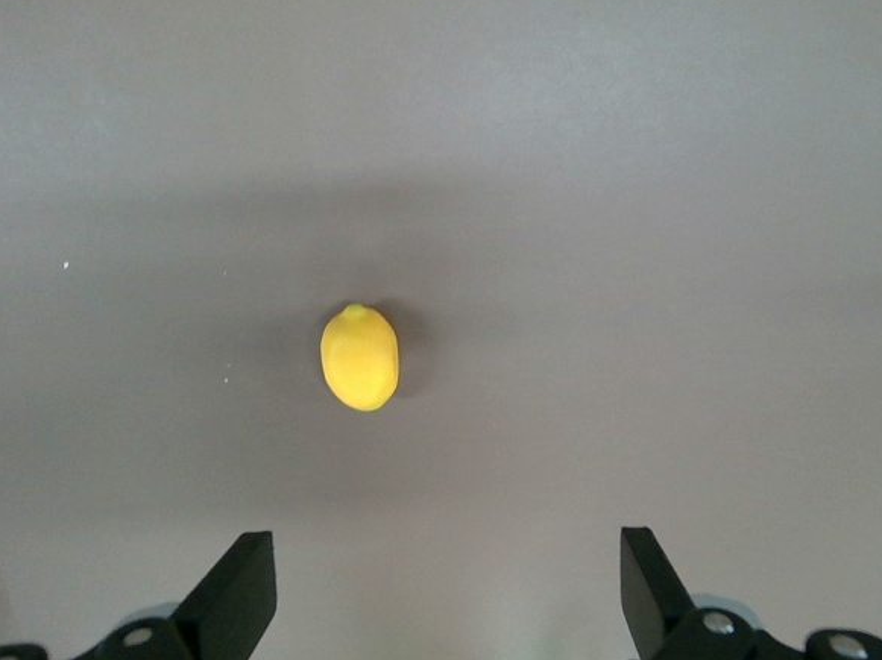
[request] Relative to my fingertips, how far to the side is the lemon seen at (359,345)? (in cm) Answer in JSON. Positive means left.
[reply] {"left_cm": 8.6}
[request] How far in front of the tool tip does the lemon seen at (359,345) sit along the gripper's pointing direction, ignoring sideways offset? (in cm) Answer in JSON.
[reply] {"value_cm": 29.8}
